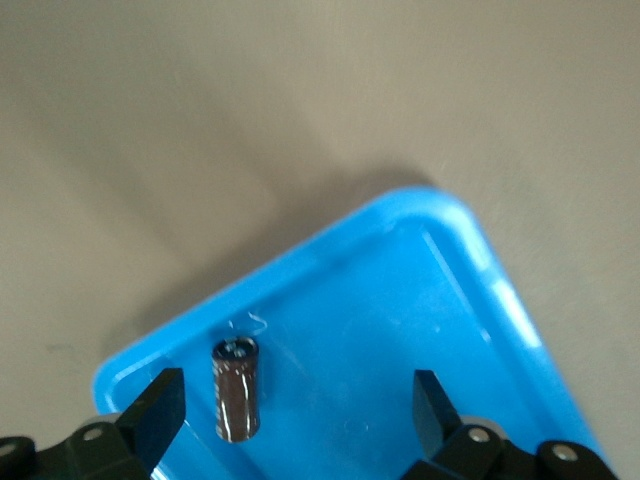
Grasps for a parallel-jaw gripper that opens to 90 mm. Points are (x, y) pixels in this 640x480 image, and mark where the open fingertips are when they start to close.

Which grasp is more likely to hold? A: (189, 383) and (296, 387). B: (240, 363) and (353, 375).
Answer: A

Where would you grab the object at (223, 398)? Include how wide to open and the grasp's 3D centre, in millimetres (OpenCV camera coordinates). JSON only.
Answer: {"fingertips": [[206, 383], [277, 387]], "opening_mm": 49, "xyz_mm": [-54, 94, 258]}

